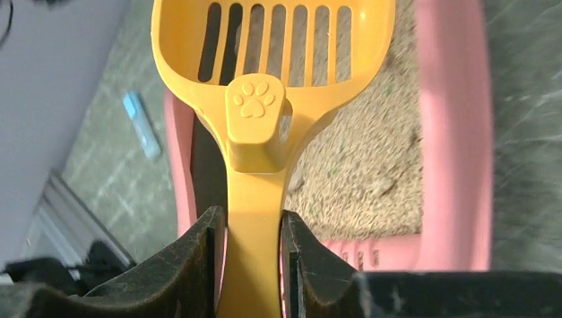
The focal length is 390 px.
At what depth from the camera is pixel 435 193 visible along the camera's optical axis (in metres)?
0.252

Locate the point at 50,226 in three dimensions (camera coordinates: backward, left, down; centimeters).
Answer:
(-65.1, 39.7, 11.6)

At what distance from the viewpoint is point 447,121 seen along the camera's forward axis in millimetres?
246

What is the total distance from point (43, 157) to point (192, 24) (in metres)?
0.606

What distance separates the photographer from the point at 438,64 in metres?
0.245

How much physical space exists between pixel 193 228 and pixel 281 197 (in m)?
0.031

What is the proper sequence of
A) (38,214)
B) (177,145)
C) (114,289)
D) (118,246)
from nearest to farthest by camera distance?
(114,289) < (177,145) < (118,246) < (38,214)

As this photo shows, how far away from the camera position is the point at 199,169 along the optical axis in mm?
389

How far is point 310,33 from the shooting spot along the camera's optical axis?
0.598 ft

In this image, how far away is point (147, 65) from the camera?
582 mm

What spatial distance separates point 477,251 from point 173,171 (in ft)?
0.861

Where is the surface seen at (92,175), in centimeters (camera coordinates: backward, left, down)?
(-61.5, 30.3, 2.6)

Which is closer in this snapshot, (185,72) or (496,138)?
(185,72)

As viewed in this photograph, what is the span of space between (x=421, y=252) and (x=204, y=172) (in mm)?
226

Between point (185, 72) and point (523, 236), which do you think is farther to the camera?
point (523, 236)

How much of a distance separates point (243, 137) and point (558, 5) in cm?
31.8

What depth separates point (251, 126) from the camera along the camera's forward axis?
119 mm

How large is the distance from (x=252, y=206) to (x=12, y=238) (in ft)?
2.414

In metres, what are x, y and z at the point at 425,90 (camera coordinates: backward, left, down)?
(-0.249, -0.091, -0.043)

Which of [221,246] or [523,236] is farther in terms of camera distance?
[523,236]

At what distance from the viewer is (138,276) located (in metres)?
0.081

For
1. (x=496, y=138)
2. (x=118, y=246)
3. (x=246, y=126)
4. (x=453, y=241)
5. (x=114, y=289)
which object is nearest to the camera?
(x=114, y=289)

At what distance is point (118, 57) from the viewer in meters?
0.628
